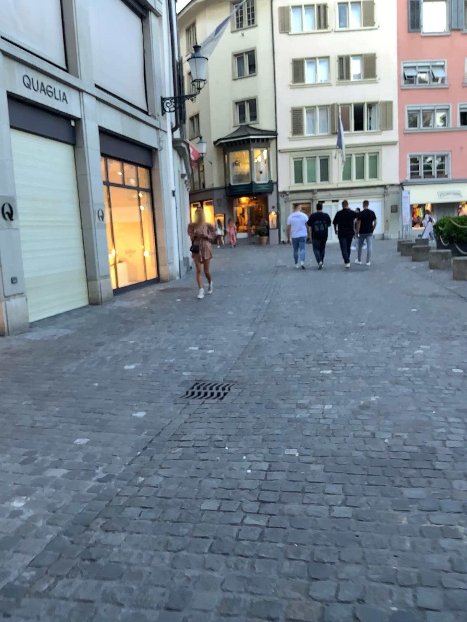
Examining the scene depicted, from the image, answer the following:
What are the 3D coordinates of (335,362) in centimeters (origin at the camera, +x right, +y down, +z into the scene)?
(95, 53, 478)

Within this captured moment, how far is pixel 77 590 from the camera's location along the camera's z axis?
1.89 metres

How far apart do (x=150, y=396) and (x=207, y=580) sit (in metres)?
2.32

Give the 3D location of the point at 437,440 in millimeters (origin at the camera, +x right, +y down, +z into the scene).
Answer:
(1161, 767, 2945)

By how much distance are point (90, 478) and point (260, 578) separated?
1241mm

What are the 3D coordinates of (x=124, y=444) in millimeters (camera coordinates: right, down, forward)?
(-663, 861, 3188)

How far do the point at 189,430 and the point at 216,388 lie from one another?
2.91ft

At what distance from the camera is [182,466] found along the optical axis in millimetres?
2846

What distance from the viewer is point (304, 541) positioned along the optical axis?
6.77 feet

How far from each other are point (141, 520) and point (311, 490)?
0.80 meters

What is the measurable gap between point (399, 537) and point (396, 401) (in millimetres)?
1676

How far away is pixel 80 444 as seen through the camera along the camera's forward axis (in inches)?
126

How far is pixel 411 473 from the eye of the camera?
101 inches

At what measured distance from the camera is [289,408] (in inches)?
144

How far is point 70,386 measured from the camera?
14.4 ft

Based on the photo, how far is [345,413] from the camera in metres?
3.46

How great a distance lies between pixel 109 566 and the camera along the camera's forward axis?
6.62 ft
